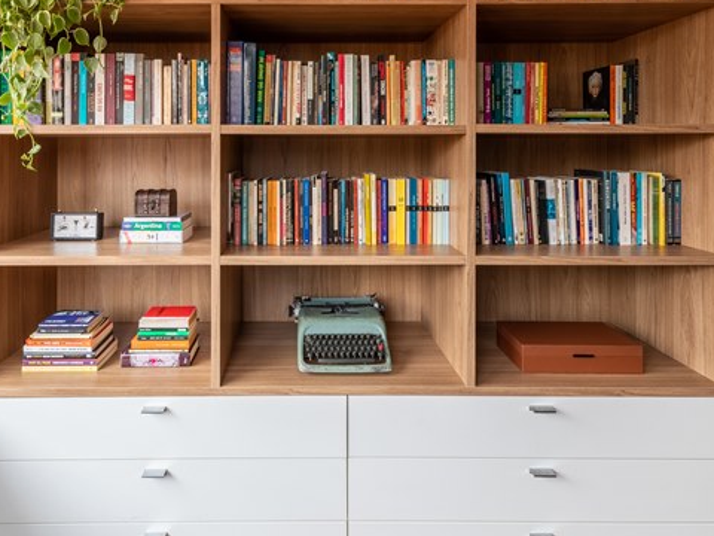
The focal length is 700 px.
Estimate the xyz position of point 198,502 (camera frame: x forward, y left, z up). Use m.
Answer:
(1.93, 0.44, -0.64)

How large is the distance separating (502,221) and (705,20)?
30.9 inches

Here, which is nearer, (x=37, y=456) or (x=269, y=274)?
(x=37, y=456)

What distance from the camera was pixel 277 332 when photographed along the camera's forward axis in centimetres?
239

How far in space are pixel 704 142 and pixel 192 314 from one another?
1582 mm

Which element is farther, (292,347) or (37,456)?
(292,347)

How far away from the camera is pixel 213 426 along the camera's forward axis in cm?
191

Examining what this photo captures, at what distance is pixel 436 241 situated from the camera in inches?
87.1

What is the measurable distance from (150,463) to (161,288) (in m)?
0.72

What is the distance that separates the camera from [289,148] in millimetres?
2422

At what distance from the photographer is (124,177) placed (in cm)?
238

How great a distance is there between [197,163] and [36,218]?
22.6 inches

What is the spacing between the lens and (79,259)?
181cm

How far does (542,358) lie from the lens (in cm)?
211

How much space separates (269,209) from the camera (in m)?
2.17

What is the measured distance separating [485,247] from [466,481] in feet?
2.19

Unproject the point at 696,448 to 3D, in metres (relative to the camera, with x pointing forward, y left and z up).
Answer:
(2.06, -0.92, -0.49)

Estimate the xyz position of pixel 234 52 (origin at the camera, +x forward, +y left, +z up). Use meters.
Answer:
(1.96, 0.35, 0.62)

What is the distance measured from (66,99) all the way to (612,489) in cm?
189

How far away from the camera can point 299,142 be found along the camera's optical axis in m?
2.42

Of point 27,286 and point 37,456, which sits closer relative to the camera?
point 37,456
